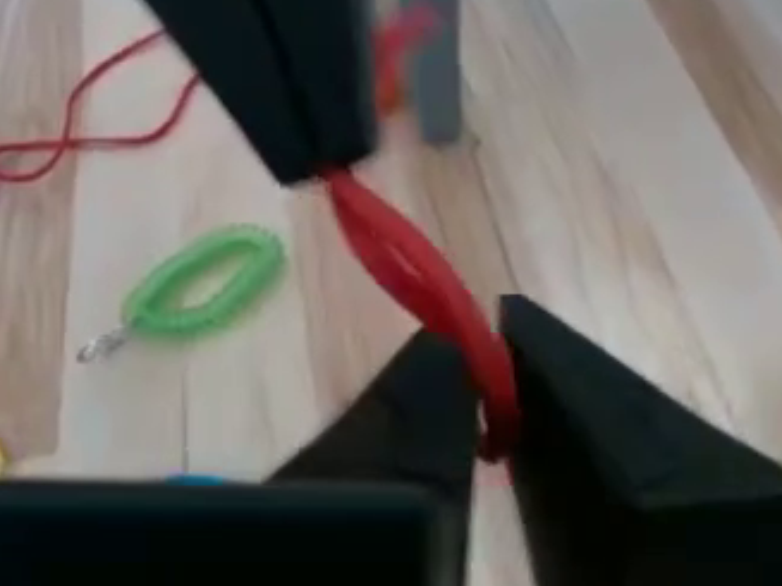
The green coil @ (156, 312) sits 11 inches from the camera.
